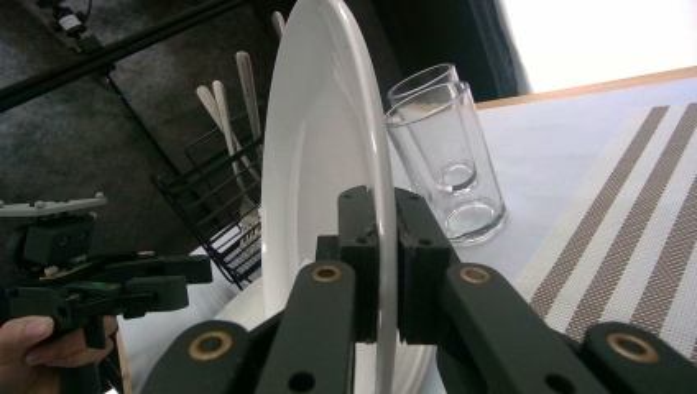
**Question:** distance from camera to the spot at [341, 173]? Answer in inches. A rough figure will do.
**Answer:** From the lens, the spot at [341, 173] is about 7 inches away.

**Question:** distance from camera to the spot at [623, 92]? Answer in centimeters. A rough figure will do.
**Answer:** The spot at [623, 92] appears at a camera distance of 35 centimeters.

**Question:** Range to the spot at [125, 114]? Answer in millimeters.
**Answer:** The spot at [125, 114] is at a depth of 1087 millimeters.

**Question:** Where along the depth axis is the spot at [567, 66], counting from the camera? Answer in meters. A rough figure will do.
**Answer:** From where the picture was taken, the spot at [567, 66] is about 1.65 meters away.

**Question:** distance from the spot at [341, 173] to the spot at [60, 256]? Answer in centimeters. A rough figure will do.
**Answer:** Measured point to point, the spot at [341, 173] and the spot at [60, 256] are 24 centimeters apart.

